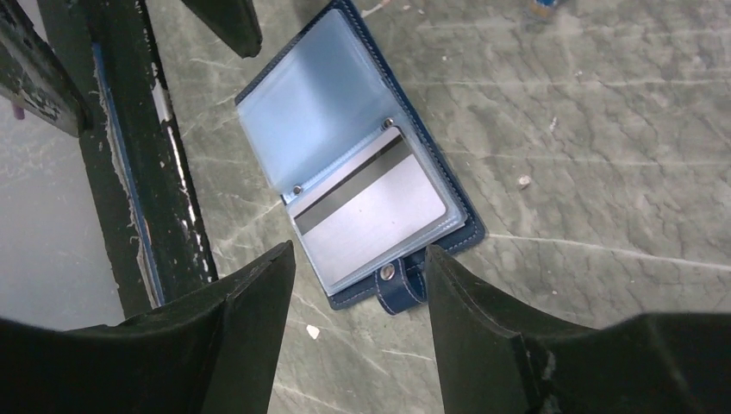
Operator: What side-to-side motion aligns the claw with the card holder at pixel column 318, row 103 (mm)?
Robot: 25 millimetres left to line up with the card holder at pixel column 318, row 103.
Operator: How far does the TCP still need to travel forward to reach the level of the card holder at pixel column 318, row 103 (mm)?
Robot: Still 101 millimetres.
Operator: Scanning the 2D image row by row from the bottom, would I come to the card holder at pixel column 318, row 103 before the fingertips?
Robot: No.
